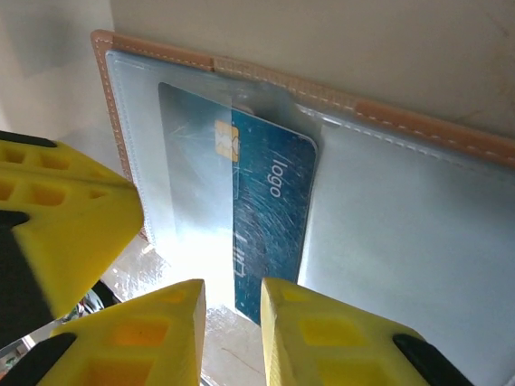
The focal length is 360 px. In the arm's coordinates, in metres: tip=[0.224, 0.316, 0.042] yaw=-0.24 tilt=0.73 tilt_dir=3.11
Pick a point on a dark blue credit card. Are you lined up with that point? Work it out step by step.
Dark blue credit card: pixel (211, 137)
Going straight down, the gripper lands at: (286, 245)
Offset right in the image ≈ -0.031 m
Offset up in the image ≈ 0.025 m
Image right, in the arm's axes = (cos(yaw), sin(yaw)) = (cos(-0.24), sin(-0.24)) = (0.971, -0.238)
Image up, in the arm's axes = (-sin(yaw), cos(yaw)) = (0.238, 0.971)
Move = offset right · image right + offset up · image up = -0.031 · (0.971, -0.238) + 0.025 · (0.238, 0.971) = (-0.024, 0.032) m
Goal = tip + move = (0.224, 0.316) + (-0.024, 0.032) = (0.200, 0.348) m
Distance to move = √((-0.024)² + 0.032²) = 0.040 m
Lined up (within 0.02 m)? 0.040 ≥ 0.02, so no
